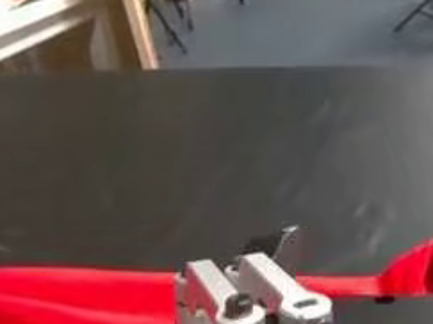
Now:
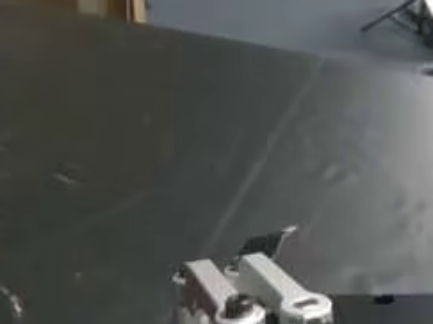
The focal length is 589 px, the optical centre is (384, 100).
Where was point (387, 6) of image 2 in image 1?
[416, 1]
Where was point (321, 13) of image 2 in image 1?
[353, 22]
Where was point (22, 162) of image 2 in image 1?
out of view
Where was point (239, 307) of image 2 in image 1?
on the gripper
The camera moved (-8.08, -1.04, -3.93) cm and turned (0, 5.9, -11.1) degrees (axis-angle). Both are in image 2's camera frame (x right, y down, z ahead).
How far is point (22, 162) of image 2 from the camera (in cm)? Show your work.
In image 1: out of view, so can't triangulate
Depth ≈ 37.7 cm
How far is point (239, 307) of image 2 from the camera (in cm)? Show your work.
In image 1: it moves with the camera, so can't triangulate
Depth ≈ 14.9 cm
